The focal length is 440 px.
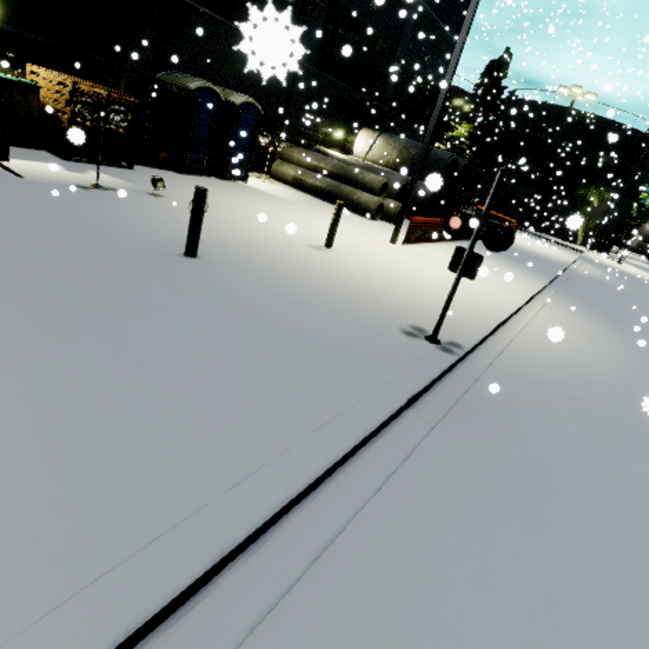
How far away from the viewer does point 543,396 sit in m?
7.14

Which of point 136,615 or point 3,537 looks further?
point 3,537

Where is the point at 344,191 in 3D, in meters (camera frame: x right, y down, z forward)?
(0.96, -5.72, 19.16)

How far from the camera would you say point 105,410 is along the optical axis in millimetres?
3788

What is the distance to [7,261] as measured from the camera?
5.78 metres

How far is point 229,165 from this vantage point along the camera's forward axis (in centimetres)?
1687

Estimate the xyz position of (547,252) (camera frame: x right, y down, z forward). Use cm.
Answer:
(1494, -482, 2834)

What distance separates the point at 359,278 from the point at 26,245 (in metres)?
5.75

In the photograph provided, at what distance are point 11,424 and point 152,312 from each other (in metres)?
2.33

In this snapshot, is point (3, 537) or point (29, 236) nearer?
point (3, 537)

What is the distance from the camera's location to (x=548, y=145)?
44.5 meters

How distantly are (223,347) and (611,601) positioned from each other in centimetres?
453

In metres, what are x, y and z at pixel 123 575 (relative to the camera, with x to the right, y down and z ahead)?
(-1.11, 1.40, 2.55)

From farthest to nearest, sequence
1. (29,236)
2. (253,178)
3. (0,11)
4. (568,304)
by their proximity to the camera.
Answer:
1. (253,178)
2. (568,304)
3. (0,11)
4. (29,236)

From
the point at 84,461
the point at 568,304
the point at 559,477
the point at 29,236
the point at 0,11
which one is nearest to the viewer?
the point at 84,461

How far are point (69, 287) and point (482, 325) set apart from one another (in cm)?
713

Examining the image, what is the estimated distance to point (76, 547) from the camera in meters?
2.67

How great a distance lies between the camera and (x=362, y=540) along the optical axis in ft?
11.6

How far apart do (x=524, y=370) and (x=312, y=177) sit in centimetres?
1467

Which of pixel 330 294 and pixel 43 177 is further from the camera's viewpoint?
pixel 43 177

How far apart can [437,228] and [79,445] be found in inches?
603

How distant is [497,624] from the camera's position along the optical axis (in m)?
3.11

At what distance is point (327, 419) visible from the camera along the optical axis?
4484 mm
